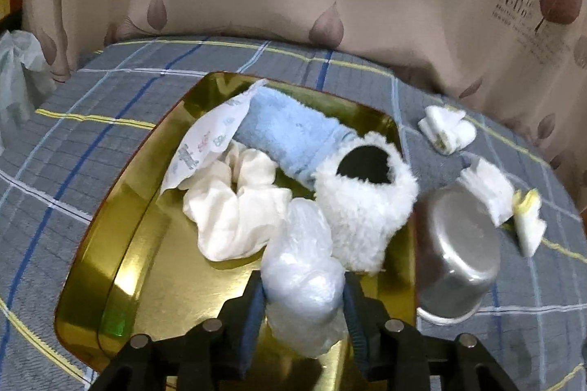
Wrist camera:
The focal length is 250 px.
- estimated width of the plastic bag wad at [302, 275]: 0.04 meters
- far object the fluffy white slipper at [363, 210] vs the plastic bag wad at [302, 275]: the fluffy white slipper
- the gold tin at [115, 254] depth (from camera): 0.12 meters
